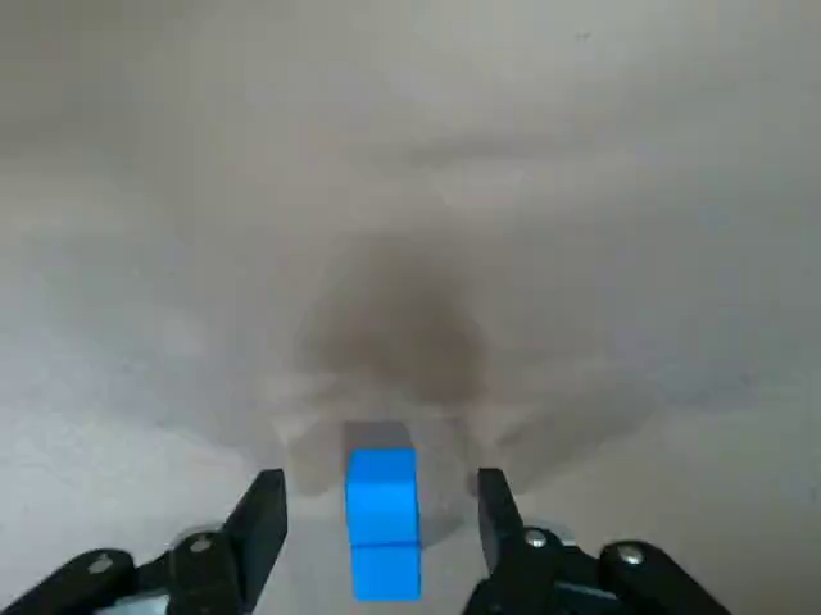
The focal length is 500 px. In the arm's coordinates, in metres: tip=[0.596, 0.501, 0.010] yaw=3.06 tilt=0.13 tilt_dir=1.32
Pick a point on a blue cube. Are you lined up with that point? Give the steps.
Blue cube: at (382, 525)
Going straight down, the gripper lands at: (384, 483)
Gap right in the image ≈ 0.000 m
Gap up in the image ≈ -0.001 m
Image right, in the arm's axes = (cos(yaw), sin(yaw)) = (cos(3.06), sin(3.06)) = (-0.997, 0.082)
Image up, in the arm's axes = (-sin(yaw), cos(yaw)) = (-0.082, -0.997)
Move = gap right × image right + gap up × image up = 0.000 × (-0.997, 0.082) + (-0.001) × (-0.082, -0.997) = (0.000, 0.001) m
Goal = tip + move = (0.596, 0.501) + (0.000, 0.001) = (0.596, 0.502) m
Distance to move = √(0.000² + 0.001²) = 0.001 m
Lined up (within 0.02 m)? 0.001 < 0.02, so yes
